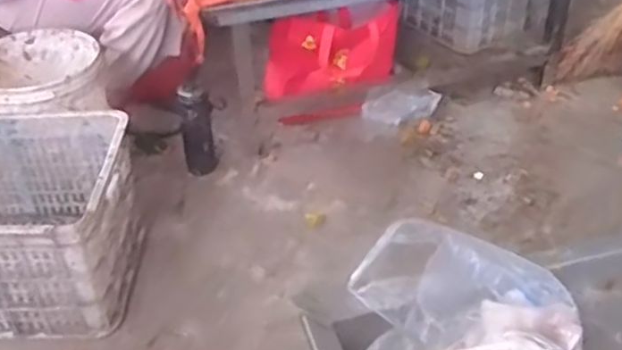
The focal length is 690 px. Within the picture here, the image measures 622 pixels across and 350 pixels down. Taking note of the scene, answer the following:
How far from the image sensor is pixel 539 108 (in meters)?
1.871

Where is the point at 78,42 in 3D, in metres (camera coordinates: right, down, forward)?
(-0.523, -0.298, 1.540)

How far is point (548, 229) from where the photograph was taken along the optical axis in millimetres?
1458

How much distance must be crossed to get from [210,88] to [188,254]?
394mm

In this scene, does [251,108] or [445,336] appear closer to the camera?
[445,336]

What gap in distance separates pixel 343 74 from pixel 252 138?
0.274 m

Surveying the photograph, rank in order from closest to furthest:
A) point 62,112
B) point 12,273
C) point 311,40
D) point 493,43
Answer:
point 12,273, point 62,112, point 311,40, point 493,43

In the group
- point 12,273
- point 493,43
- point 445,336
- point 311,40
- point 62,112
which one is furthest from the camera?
point 493,43

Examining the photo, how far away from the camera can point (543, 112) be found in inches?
73.03

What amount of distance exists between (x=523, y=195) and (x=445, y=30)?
2.394ft

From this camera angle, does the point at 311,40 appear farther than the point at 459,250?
Yes

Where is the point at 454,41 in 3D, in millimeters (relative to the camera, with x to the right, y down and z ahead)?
(437, -408, 2106)

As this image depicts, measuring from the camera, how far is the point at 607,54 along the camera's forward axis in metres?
1.911

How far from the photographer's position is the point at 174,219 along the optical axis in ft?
4.871

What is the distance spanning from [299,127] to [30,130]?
0.650m

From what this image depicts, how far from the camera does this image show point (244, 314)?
4.285ft

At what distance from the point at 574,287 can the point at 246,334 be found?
65.1cm

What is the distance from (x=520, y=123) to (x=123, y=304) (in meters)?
1.098

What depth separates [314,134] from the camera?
1743mm

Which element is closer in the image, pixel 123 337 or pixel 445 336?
pixel 445 336

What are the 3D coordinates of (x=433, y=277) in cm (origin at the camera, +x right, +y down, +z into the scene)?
(12.1, 10.0, 68.5)

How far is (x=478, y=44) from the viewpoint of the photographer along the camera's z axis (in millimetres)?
2109

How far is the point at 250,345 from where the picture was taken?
1.244 metres
